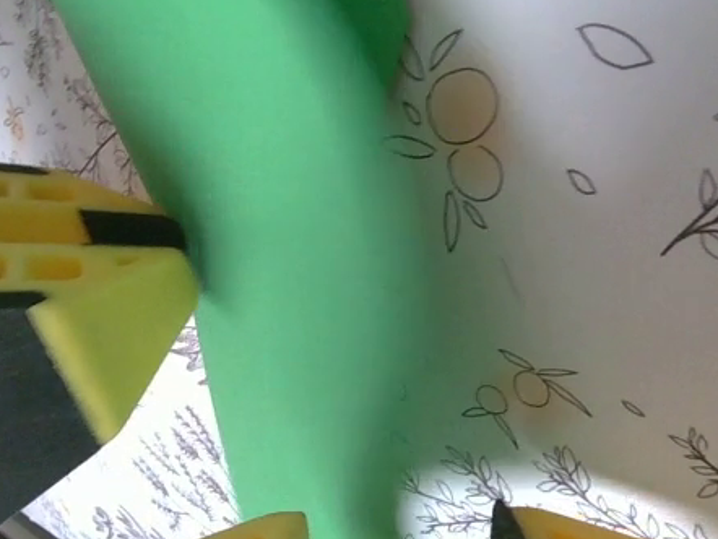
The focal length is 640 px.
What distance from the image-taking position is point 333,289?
12.8 cm

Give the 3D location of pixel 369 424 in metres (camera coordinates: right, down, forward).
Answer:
(0.002, 0.033, 0.135)

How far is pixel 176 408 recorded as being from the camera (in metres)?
0.203

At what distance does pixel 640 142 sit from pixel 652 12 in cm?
1.5

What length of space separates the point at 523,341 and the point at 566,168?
0.029 m

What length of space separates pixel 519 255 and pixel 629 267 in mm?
17

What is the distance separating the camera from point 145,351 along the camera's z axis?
13.4cm

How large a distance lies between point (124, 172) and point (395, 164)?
97 millimetres

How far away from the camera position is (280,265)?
0.137 m

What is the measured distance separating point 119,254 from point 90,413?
33 millimetres

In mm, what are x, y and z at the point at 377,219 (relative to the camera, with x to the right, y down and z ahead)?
(3, -9, 114)

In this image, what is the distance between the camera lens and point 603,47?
0.078m

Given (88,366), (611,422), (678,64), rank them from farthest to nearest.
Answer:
1. (88,366)
2. (611,422)
3. (678,64)

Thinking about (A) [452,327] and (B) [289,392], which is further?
(B) [289,392]

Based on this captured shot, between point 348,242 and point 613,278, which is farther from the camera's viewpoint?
point 348,242

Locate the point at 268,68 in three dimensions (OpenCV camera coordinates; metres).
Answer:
(-0.016, -0.037, 0.119)

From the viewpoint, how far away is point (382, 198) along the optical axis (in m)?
0.112

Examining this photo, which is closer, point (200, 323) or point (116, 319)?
point (116, 319)

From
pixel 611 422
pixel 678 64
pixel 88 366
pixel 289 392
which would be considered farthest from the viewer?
pixel 289 392

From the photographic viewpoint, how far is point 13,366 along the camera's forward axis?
11.3cm

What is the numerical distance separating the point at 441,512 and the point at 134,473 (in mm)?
165

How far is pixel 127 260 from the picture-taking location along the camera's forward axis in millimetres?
136

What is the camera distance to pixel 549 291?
0.094m
